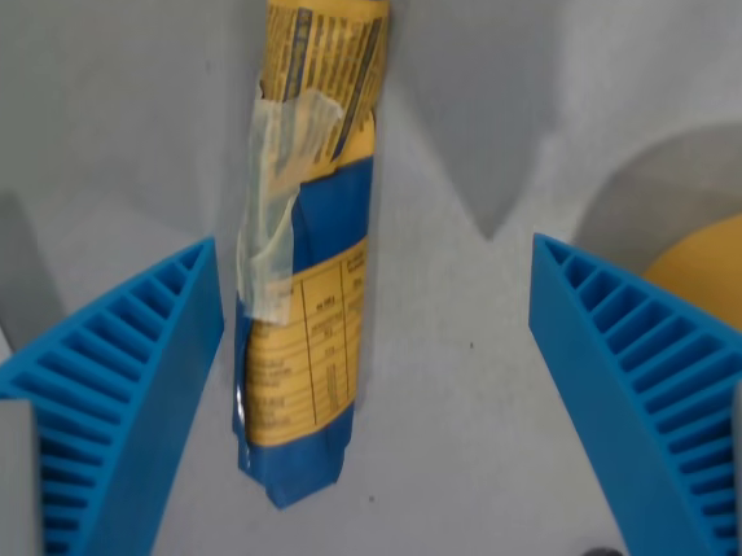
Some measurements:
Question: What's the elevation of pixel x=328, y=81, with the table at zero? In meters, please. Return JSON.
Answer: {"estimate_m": 0.034}

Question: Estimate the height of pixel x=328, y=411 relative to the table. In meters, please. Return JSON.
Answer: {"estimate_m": 0.026}

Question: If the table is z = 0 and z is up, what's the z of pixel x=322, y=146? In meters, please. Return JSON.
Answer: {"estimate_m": 0.027}

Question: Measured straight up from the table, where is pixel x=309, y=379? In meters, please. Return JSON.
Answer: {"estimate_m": 0.031}

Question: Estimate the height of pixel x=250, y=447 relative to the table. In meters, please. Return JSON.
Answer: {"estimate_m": 0.036}

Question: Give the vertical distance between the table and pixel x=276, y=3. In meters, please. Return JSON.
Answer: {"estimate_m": 0.024}

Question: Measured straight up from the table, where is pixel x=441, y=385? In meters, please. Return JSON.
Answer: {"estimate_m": 0.000}

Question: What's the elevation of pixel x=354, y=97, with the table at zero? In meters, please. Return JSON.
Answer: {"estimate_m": 0.028}

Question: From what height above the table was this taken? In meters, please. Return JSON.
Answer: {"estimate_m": 0.210}

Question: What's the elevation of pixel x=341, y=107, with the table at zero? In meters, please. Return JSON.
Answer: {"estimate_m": 0.030}

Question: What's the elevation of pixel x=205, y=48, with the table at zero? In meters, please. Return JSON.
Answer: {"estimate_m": 0.000}

